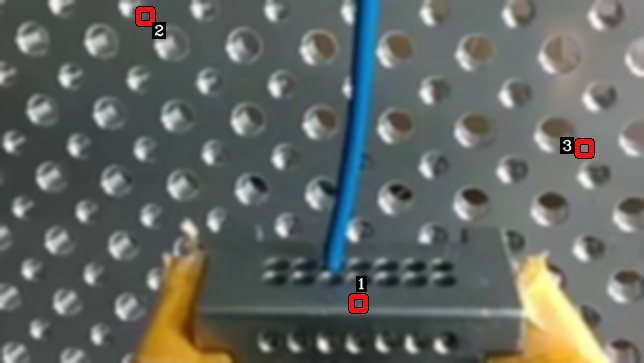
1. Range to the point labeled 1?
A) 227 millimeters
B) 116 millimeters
B
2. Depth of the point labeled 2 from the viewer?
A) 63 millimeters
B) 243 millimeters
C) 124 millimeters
B
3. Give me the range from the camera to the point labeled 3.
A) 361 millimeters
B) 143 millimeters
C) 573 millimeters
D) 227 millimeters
D
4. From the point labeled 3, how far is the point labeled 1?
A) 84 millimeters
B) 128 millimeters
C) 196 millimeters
B
